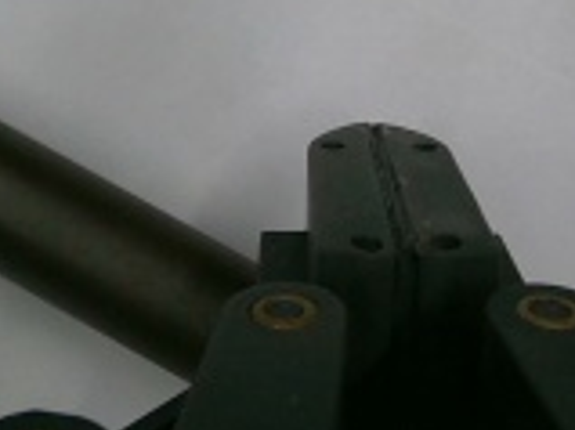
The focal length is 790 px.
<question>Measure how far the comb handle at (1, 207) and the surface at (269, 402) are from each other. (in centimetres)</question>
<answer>Close to 5.5 cm.</answer>
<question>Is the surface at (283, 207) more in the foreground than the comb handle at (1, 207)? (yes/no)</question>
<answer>No.</answer>
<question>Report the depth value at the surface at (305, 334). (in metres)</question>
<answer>Close to 0.069 m.</answer>
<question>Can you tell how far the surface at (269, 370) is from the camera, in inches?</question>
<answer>Maybe 2.5 in.</answer>
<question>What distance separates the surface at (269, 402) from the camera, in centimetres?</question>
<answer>The depth is 6.1 cm.</answer>
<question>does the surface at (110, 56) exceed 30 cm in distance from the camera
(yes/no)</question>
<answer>No.</answer>
